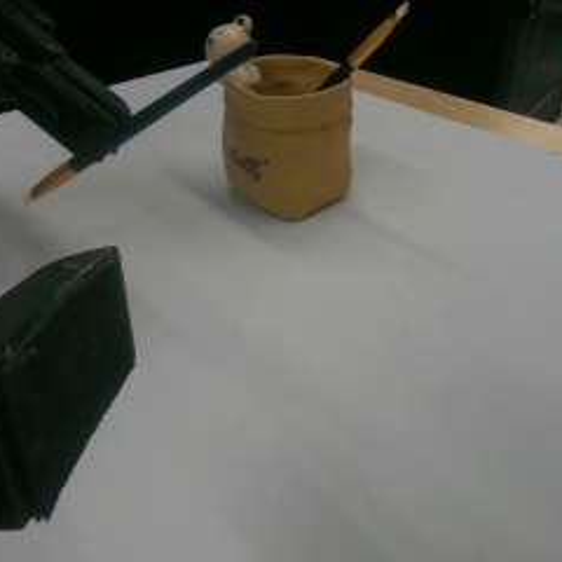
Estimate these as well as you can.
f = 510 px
Of the pair the pencil at (160, 108) and the tan holder pot at (286, 122), the one farther out is the tan holder pot.
The span of the tan holder pot at (286, 122) from edge to edge is 7.6 centimeters.
